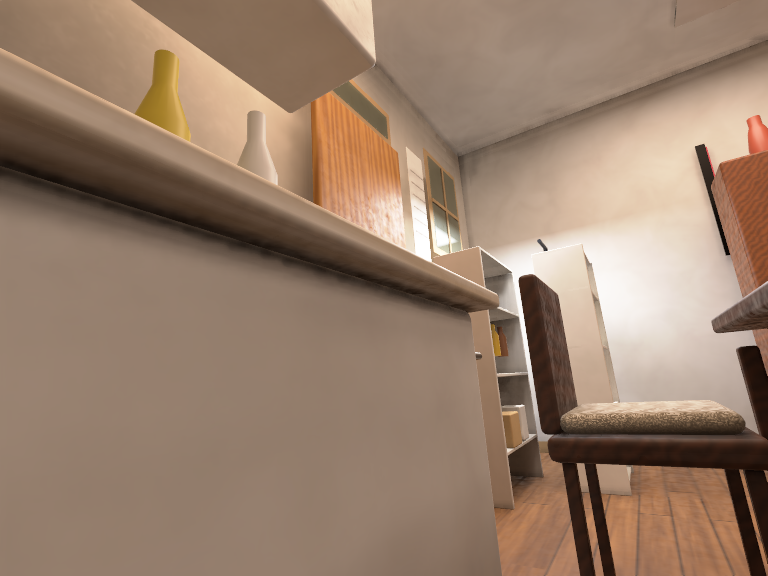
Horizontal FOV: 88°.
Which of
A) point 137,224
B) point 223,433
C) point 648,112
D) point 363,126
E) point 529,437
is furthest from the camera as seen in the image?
point 648,112

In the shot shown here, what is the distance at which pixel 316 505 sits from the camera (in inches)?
15.61

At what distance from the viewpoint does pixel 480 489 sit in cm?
74.6

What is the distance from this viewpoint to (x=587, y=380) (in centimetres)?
226.1

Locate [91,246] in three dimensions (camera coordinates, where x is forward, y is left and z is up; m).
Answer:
(0.270, 0.199, 0.028)

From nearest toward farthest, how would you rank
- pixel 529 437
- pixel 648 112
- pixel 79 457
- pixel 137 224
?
pixel 79 457 < pixel 137 224 < pixel 529 437 < pixel 648 112

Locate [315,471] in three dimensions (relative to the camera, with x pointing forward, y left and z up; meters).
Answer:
(0.404, 0.070, -0.187)

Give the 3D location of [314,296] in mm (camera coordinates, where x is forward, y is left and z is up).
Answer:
(452, 79, -10)

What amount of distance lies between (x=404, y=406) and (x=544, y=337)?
1.999ft

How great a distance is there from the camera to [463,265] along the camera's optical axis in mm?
2347

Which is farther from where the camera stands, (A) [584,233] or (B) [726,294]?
(A) [584,233]

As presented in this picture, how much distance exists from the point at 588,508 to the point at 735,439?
1409mm

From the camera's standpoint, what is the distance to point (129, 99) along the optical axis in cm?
132.4

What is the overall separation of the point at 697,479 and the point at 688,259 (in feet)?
5.337

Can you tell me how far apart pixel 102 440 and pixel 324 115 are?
190.8cm

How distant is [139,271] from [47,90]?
123mm

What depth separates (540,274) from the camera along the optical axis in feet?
8.192

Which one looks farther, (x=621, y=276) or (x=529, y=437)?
(x=621, y=276)

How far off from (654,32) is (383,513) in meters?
3.764

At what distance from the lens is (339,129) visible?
2007 mm

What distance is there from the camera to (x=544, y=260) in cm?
249.8

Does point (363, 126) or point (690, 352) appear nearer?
point (363, 126)

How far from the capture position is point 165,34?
1.488 metres
